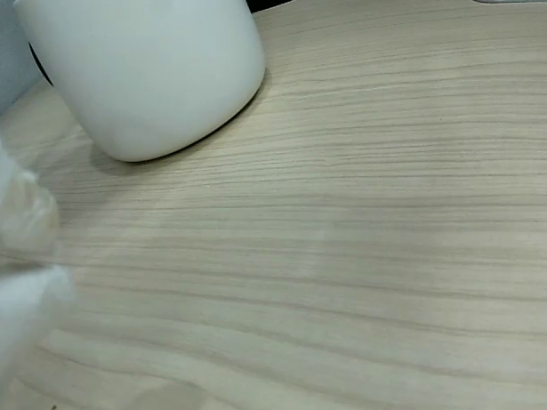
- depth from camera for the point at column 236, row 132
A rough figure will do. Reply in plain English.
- From the lens, the point at column 236, row 132 is about 19 cm away.
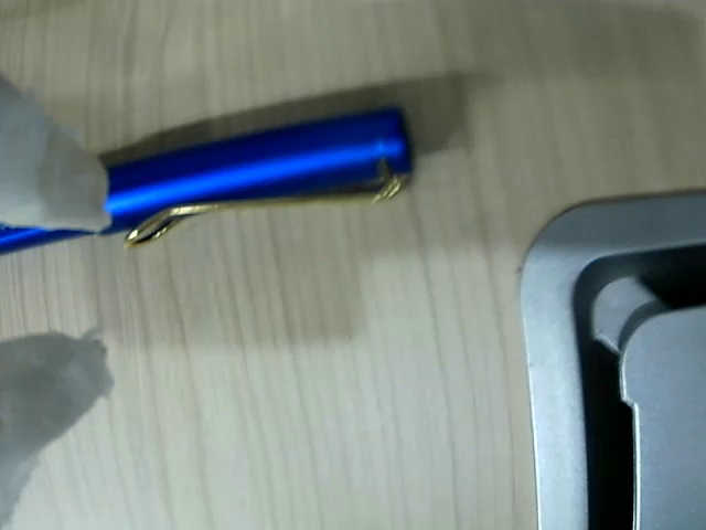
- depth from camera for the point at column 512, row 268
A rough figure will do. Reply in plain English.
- From the lens, the point at column 512, row 268 is about 10 cm away.
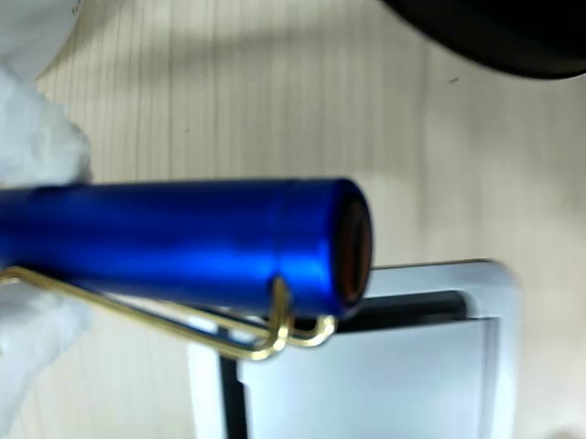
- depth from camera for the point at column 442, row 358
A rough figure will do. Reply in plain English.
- From the lens, the point at column 442, row 358 is about 18 cm away.
